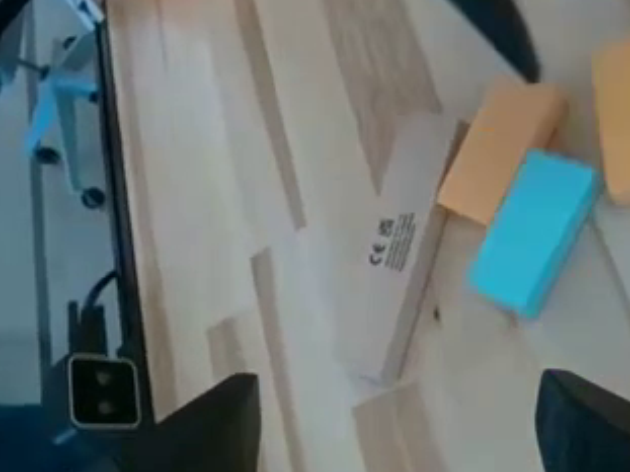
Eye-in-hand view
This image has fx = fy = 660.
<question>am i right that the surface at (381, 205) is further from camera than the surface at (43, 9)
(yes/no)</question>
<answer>No.</answer>
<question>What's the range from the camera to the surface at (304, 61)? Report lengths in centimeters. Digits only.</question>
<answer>38.4</answer>
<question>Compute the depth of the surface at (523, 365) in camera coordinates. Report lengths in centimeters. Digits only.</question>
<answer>25.7</answer>
